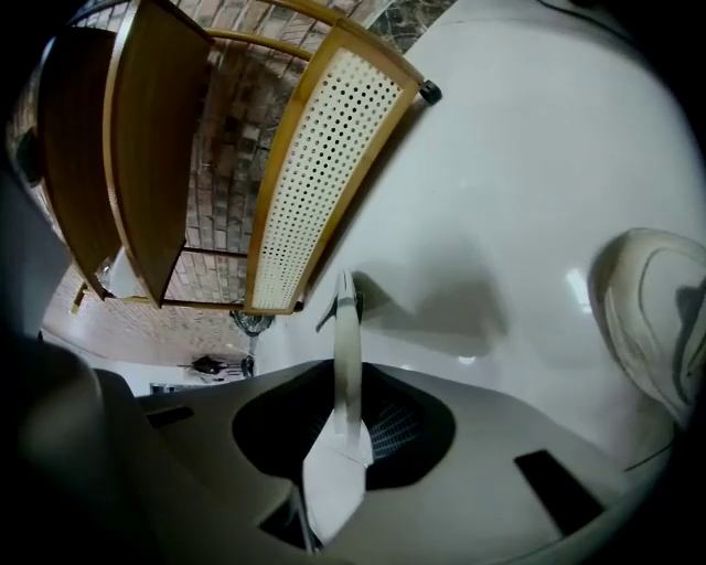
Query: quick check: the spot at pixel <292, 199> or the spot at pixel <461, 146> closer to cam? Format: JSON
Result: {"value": "spot at pixel <461, 146>"}
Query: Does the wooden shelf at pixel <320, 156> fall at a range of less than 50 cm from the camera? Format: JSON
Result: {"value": true}
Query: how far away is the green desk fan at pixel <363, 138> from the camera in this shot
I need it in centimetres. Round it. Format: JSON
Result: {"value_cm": null}
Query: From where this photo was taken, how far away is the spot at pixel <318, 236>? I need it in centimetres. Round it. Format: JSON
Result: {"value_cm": 32}
